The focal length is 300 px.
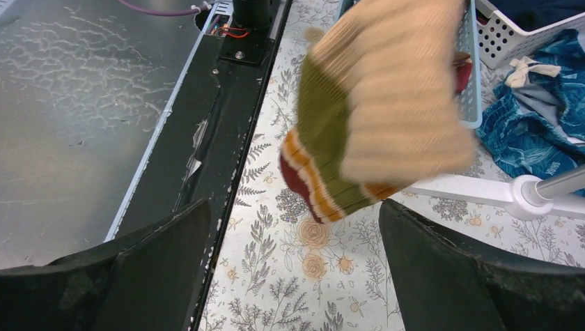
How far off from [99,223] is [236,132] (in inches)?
8.17

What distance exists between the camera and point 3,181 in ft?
1.258

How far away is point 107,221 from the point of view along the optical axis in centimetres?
36.7

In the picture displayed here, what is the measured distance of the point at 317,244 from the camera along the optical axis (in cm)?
37.2

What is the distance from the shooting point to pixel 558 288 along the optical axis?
47 mm

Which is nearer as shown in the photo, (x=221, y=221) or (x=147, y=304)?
(x=147, y=304)

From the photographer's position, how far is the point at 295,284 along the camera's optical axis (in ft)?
1.147

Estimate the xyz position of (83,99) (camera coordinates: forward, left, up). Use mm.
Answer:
(446, 311, 98)

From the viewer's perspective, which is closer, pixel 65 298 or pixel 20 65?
pixel 65 298

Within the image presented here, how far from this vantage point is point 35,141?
412 millimetres

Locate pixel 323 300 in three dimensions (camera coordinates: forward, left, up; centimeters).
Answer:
(34.4, -3.6, -15.6)

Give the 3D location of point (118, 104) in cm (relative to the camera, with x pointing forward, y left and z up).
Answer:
(44.5, 25.7, 9.1)

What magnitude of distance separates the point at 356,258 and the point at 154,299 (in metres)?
0.309

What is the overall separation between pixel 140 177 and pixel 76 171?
8.5cm

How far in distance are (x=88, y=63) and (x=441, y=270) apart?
1.872 ft

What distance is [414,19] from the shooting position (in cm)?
11.2

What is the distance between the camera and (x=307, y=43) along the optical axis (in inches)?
20.90

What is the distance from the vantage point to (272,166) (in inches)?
16.43

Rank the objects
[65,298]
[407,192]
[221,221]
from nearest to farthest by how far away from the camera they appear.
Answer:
[65,298] < [221,221] < [407,192]

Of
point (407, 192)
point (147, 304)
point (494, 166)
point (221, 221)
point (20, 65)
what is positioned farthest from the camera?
point (20, 65)

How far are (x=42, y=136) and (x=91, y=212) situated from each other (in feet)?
0.471

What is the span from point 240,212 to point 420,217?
29.7cm

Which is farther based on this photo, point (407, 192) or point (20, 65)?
point (20, 65)
